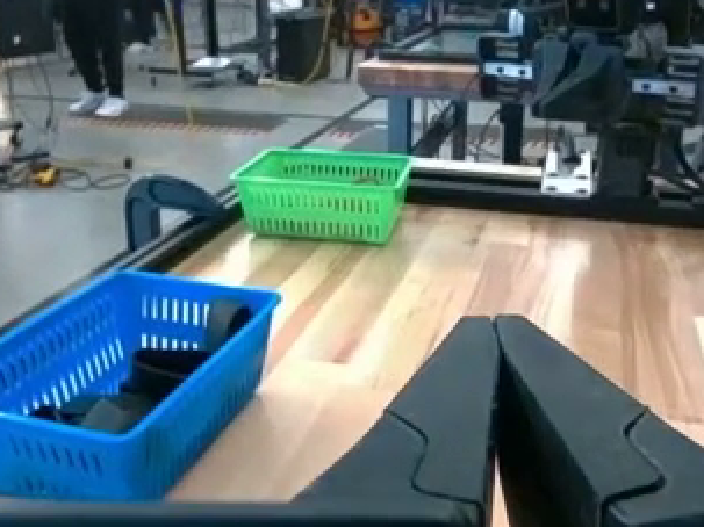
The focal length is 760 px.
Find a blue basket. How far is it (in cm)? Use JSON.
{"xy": [31, 458], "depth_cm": 31.6}
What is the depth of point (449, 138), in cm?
289.8
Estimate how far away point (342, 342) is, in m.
0.501
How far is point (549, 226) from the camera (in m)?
0.727
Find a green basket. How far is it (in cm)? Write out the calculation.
Location: (319, 193)
Endpoints: (237, 189), (401, 200)
Span in the image = √((401 − 237)² + (200 − 189)²) = 164 px
Real span ≈ 14.4 cm
Depth = focal length × real span ÷ span in the image = 760 × 14.4 ÷ 164 = 66.7 cm
